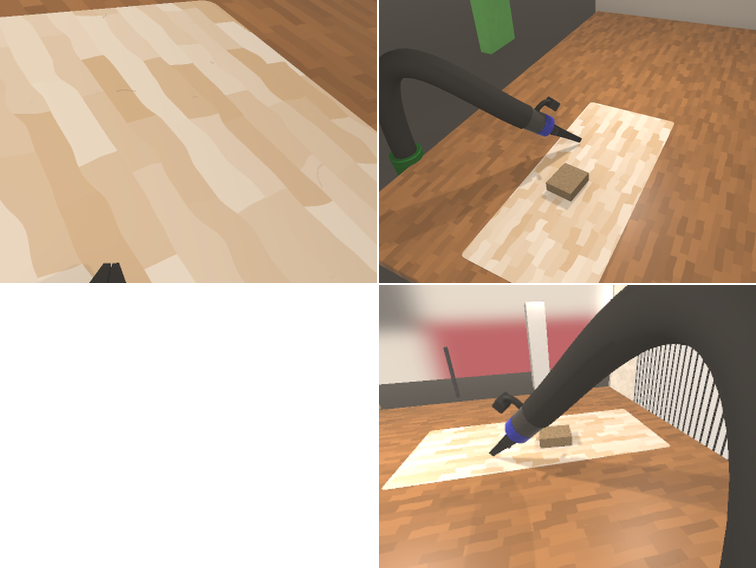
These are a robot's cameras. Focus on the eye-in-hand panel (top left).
Please report the distance between the lens and the surface at 320,131.

26.9 cm

Please report the distance between the lens and the surface at 250,83.

28.9 cm

Please report the distance between the lens and the surface at 182,148.

21.8 cm

Please report the distance between the lens and the surface at 83,249.

15.5 cm

